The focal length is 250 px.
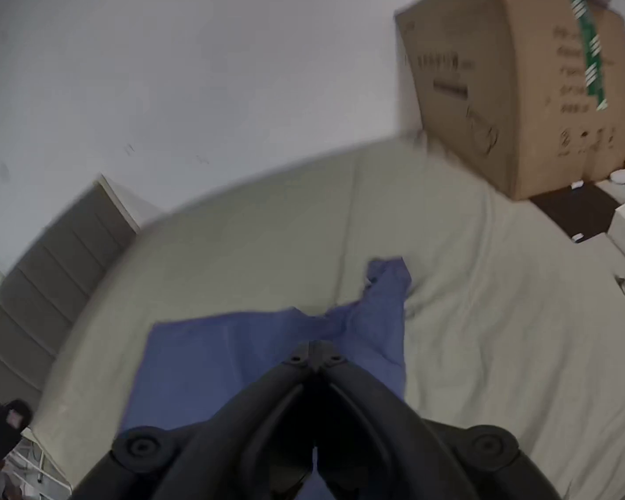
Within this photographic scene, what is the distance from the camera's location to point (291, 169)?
2.781 ft

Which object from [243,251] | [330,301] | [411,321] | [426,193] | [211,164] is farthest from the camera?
[211,164]

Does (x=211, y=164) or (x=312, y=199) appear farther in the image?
(x=211, y=164)

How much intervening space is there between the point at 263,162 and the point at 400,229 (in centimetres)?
72.4

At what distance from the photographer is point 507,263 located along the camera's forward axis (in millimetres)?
315

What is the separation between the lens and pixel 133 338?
47.7 centimetres

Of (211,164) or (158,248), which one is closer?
(158,248)

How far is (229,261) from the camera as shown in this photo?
562 mm

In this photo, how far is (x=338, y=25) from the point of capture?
62.8cm

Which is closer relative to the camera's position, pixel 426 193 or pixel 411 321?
pixel 411 321

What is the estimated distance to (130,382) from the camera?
38.2 centimetres

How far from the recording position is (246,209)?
2.408 feet

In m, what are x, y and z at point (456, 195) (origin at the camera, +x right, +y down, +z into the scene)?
(0.306, -0.113, 0.465)

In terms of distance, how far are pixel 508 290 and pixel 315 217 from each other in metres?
0.420

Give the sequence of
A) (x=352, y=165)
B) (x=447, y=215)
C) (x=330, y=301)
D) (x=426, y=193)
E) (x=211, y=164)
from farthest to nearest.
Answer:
(x=211, y=164)
(x=352, y=165)
(x=426, y=193)
(x=447, y=215)
(x=330, y=301)

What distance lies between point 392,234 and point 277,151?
0.686 meters

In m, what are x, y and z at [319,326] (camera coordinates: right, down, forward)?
(0.009, 0.109, 0.344)

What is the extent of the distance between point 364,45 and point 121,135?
3.555 ft

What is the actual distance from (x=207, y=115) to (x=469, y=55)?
35.59 inches

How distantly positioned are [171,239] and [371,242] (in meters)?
0.693

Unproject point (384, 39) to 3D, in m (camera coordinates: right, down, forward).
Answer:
(0.258, -0.747, 0.657)

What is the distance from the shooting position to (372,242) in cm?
45.1

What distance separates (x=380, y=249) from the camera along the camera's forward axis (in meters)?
0.433
